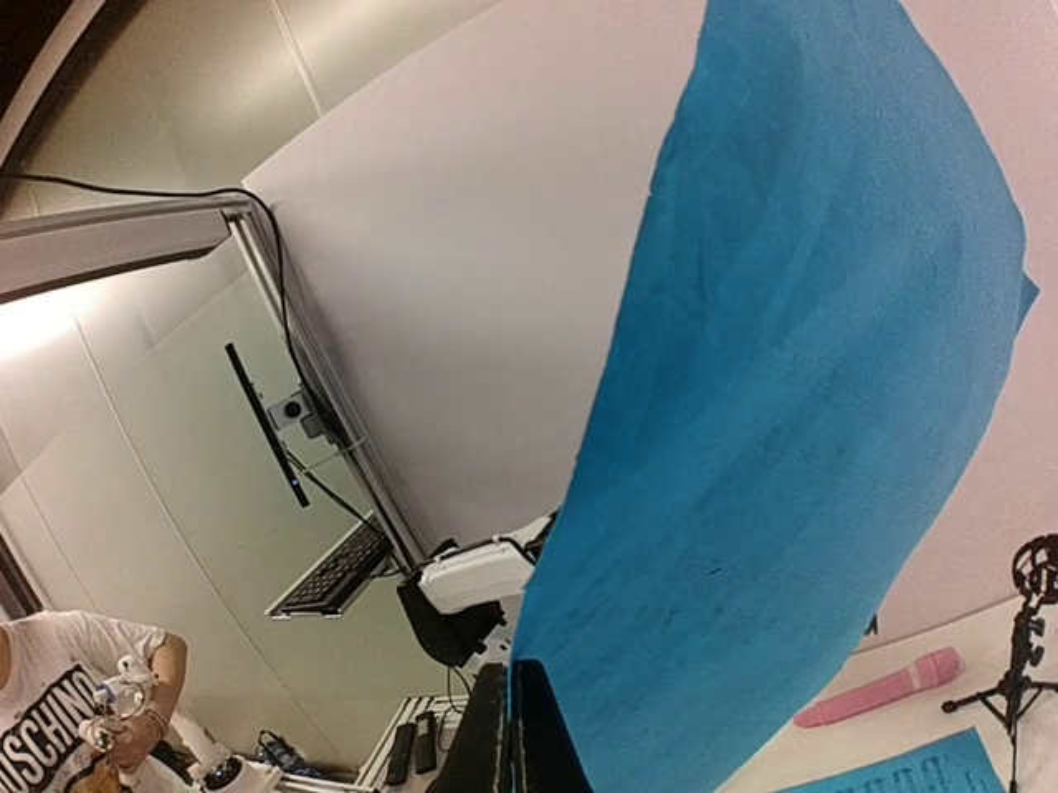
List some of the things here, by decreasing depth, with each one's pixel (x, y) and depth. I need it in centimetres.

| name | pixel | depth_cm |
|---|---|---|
| black keyboard | [326, 590] | 79.3 |
| black monitor | [278, 450] | 60.1 |
| pink microphone | [941, 666] | 52.7 |

